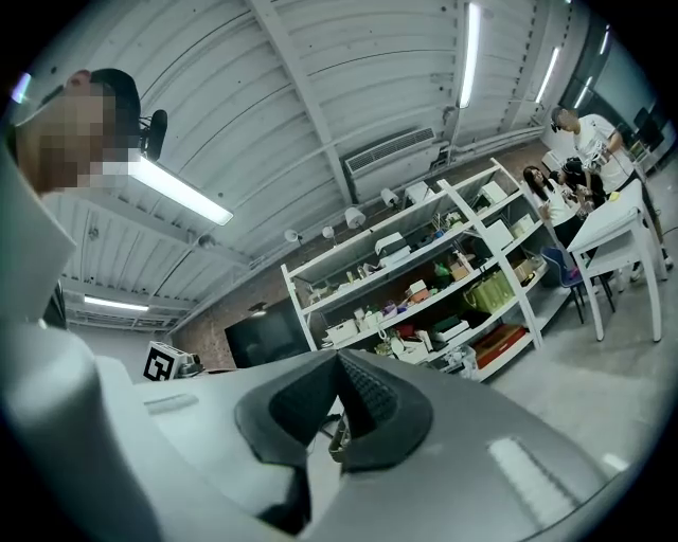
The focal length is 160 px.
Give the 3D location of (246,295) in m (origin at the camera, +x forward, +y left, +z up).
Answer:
(2.479, 1.585, -0.427)

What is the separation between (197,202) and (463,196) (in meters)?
2.721

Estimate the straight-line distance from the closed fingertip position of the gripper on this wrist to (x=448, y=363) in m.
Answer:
1.426

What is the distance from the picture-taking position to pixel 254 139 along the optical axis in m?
1.102

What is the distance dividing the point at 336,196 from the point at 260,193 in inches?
42.57

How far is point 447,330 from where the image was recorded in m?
1.174

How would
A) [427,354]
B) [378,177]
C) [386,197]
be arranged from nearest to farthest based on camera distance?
[427,354]
[386,197]
[378,177]

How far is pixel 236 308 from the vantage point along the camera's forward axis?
8.116 feet

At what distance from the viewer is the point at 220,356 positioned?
7.666 ft

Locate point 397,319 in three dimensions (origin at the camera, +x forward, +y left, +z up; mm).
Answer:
(1242, -473, -397)

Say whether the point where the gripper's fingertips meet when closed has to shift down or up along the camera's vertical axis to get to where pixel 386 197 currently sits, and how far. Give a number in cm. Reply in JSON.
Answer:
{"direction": "up", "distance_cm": 83.8}

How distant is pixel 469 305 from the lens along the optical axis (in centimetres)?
129.8

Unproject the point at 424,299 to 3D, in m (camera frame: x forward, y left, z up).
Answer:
(1.312, -0.745, -0.251)

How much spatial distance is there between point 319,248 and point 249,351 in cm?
165.6

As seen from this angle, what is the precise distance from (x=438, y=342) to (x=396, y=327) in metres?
0.401

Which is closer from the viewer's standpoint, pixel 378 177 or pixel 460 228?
pixel 460 228

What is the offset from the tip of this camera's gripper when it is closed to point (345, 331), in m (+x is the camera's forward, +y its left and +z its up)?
(1.200, -0.057, -0.465)

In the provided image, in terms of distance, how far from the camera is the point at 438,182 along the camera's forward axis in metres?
1.403

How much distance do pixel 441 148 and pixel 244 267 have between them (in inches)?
137.06

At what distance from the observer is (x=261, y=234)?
2263 millimetres

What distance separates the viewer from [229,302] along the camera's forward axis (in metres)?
2.559

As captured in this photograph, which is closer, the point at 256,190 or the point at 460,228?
the point at 460,228

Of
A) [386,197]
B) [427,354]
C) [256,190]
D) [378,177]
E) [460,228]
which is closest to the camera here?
[427,354]

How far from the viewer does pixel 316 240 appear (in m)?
2.367

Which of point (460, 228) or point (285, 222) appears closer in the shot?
point (460, 228)

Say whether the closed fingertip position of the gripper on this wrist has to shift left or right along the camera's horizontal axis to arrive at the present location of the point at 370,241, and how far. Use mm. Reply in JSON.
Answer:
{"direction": "right", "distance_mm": 332}

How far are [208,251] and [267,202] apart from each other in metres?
1.028
